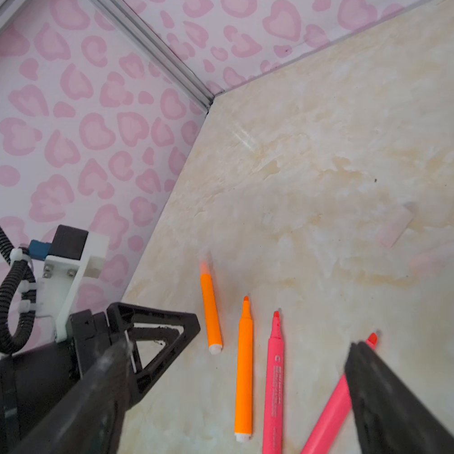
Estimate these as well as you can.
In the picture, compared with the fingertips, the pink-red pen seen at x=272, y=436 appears lower.
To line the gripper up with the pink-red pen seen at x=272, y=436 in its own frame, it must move 19.6 centimetres down.
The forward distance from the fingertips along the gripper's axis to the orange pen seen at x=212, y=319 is 19.6 centimetres.
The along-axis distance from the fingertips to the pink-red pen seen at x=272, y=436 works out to 7.5 centimetres.
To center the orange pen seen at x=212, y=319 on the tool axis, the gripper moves 2.5 centimetres left and 20.6 centimetres down.
